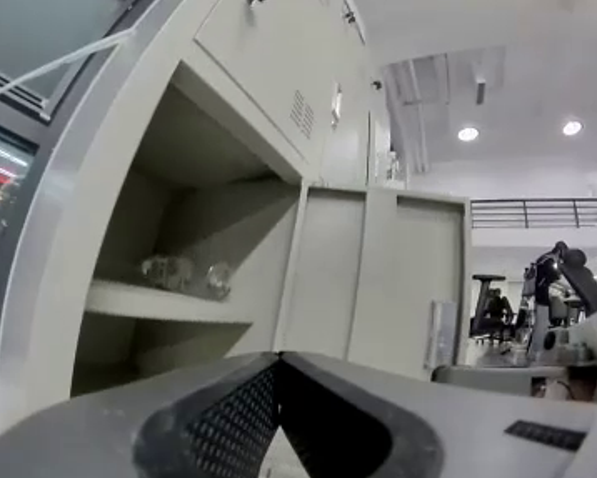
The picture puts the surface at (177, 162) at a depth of forty-three centimetres.
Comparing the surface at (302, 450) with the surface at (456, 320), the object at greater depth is the surface at (456, 320).
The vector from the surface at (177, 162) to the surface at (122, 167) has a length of thirty-one centimetres.
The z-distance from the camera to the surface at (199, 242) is forty-nine centimetres.
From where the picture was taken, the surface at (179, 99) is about twenty-six centimetres away.
